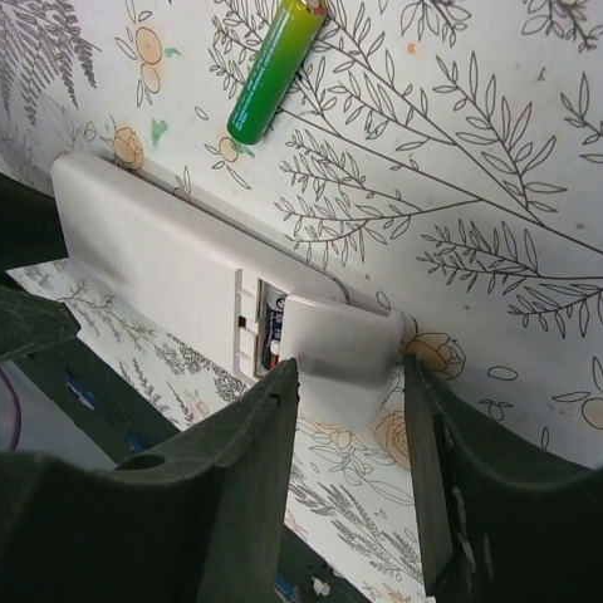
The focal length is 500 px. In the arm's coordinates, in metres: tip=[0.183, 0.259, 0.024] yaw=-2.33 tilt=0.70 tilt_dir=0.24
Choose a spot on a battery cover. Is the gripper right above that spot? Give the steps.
Battery cover: pixel (343, 347)
Spot straight below the gripper: (351, 370)
Gap right in the image ~ -0.001 m
Gap up in the image ~ 0.009 m
Image right, in the arm's axes = (cos(yaw), sin(yaw)) = (cos(-2.33), sin(-2.33)) = (-0.688, -0.725)
Image up, in the arm's axes = (-sin(yaw), cos(yaw)) = (0.725, -0.688)
Move = gap right * image right + gap up * image up = -0.001 * (-0.688, -0.725) + 0.009 * (0.725, -0.688) = (0.007, -0.005) m
Target = tip + move = (0.183, 0.259) + (0.007, -0.005) = (0.190, 0.254) m
Length of the move = sqrt(0.007**2 + (-0.005)**2) = 0.009 m
Lined up (within 0.02 m)? 0.009 < 0.02, so yes
